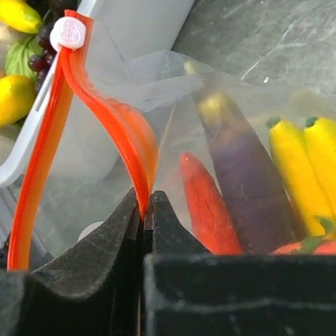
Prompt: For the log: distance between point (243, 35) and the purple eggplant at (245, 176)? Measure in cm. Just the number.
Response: 23.0

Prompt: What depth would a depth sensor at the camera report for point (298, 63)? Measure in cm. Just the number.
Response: 38.9

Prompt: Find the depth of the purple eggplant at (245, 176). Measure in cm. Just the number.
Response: 26.0

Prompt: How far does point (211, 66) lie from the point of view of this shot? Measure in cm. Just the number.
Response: 45.4

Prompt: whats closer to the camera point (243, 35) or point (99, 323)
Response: point (99, 323)

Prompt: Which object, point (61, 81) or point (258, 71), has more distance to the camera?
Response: point (258, 71)

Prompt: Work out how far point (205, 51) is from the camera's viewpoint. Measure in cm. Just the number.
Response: 46.5

